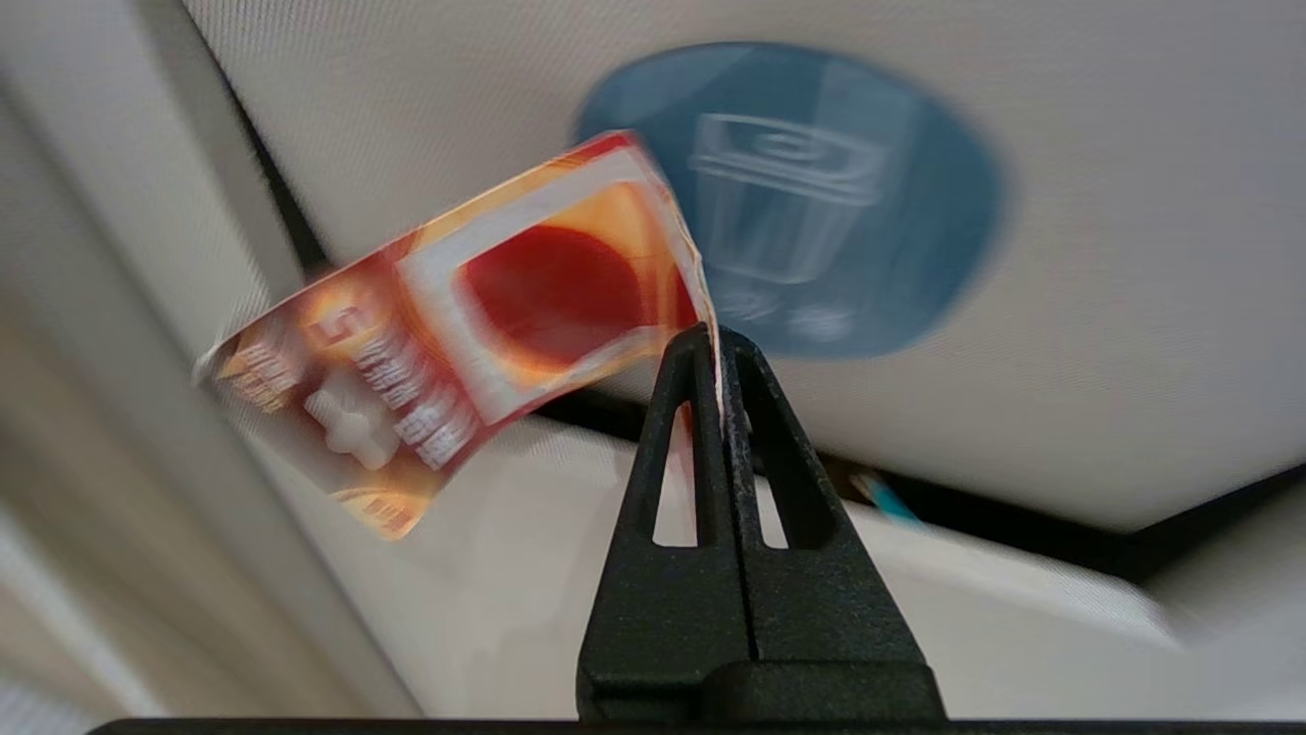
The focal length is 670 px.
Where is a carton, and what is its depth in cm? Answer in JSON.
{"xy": [460, 326], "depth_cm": 17.1}
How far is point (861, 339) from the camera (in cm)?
16.8
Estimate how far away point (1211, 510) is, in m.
0.188
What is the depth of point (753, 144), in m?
0.131
